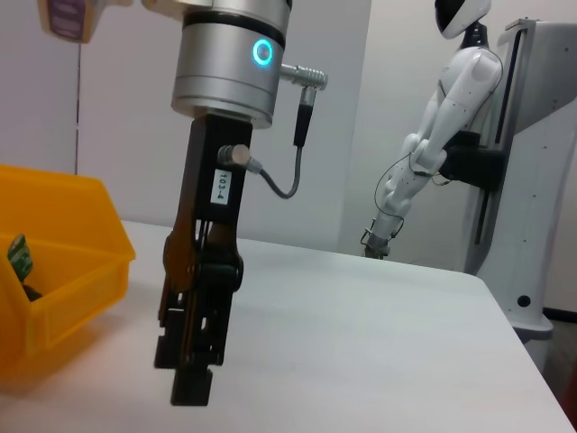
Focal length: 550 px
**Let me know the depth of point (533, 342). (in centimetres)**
197.9 centimetres

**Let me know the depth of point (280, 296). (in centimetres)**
58.7 centimetres

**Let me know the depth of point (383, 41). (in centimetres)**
250.9 centimetres

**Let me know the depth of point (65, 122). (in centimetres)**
78.7 centimetres

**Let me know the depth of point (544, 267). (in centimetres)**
192.0 centimetres

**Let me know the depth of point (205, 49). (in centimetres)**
28.4 centimetres

